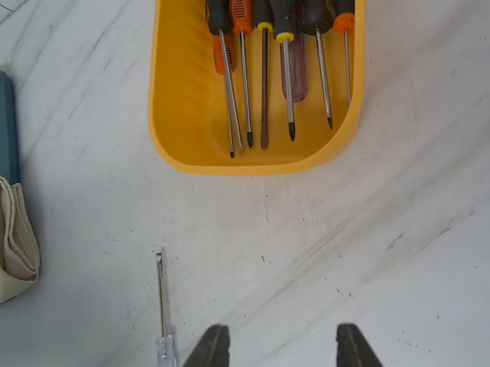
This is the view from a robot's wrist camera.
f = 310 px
Is the yellow-orange plastic storage box at column 185, row 99 positioned to the left or right of the gripper in this frame?
left

How far forward until the jaws are level with the yellow-orange plastic storage box at column 185, row 99?
20.1 centimetres

Am I supposed to move up or down in my camera frame to point at the yellow-orange plastic storage box at column 185, row 99?
up

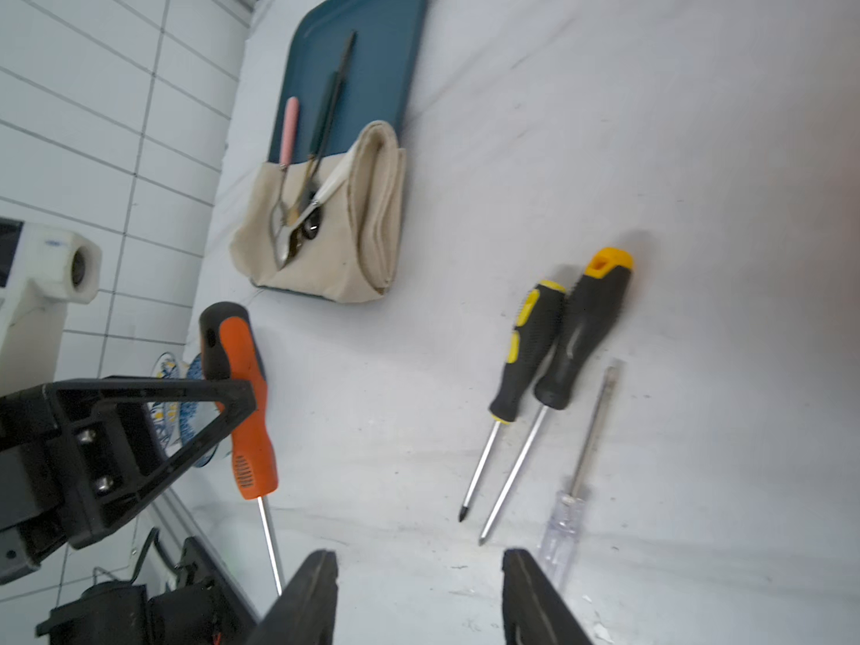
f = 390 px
Is the beige cloth at column 342, row 267 positioned to the left or right of the gripper in this frame?
left

How far forward until the jaws are level with the orange screwdriver at column 230, row 352?
10.1 centimetres

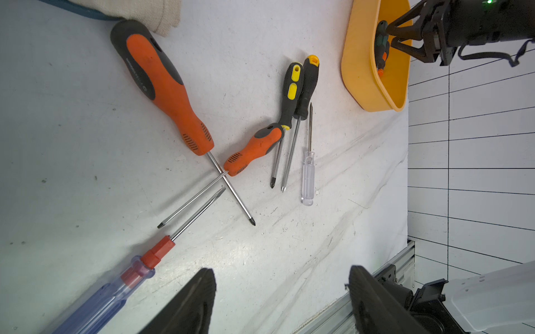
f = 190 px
How far forward until the jaws are level with the small orange screwdriver at column 268, row 136?
14.1 centimetres

